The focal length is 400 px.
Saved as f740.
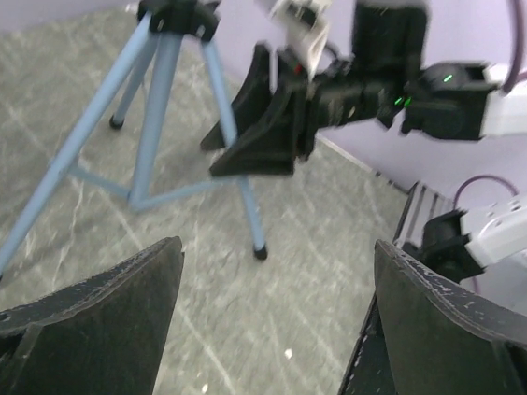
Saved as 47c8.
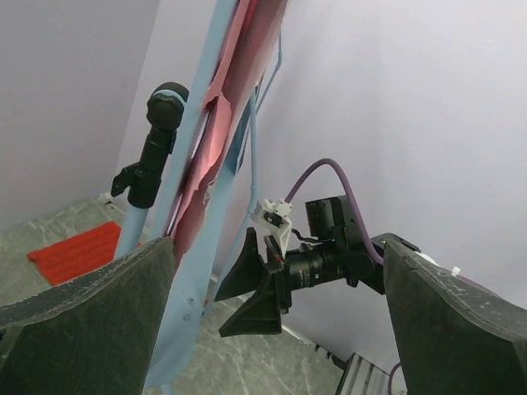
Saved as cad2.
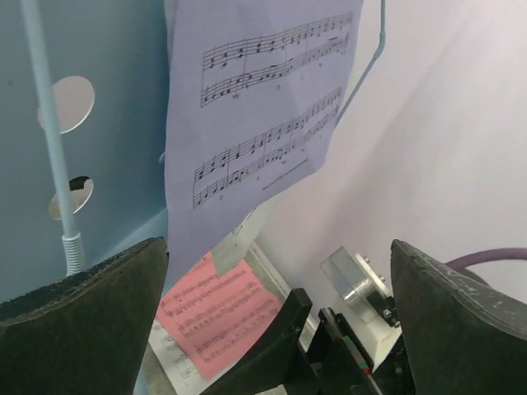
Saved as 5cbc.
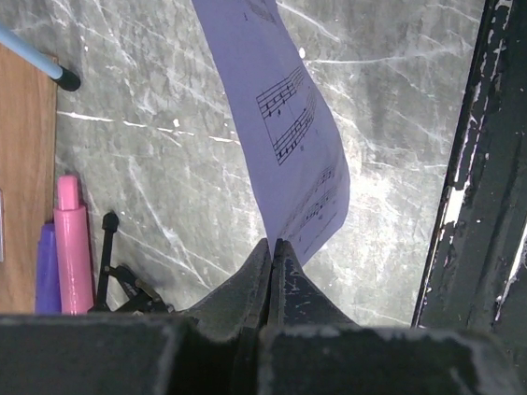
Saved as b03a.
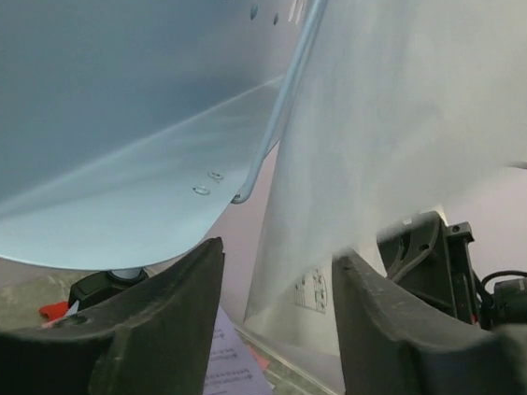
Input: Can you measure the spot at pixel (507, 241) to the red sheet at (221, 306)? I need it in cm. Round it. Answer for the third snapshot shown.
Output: approx 47 cm
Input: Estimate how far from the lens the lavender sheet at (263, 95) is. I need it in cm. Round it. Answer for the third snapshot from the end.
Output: Maybe 19 cm.
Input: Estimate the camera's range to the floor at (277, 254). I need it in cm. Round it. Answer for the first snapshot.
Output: It's about 57 cm away.
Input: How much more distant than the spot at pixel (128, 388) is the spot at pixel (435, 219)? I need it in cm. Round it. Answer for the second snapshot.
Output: By about 62 cm.
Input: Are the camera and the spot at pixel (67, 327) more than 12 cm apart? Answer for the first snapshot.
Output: no
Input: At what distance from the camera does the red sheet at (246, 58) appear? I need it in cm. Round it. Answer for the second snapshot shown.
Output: 13 cm or so.
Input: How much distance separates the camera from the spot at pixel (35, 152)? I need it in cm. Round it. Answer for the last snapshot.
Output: Maybe 9 cm.
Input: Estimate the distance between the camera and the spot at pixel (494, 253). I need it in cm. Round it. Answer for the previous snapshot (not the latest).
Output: Roughly 32 cm from the viewpoint.
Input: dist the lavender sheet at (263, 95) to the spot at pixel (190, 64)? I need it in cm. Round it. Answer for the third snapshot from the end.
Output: Around 5 cm, point to point.
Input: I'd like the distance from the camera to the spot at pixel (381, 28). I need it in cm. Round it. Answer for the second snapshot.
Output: Looks like 67 cm.
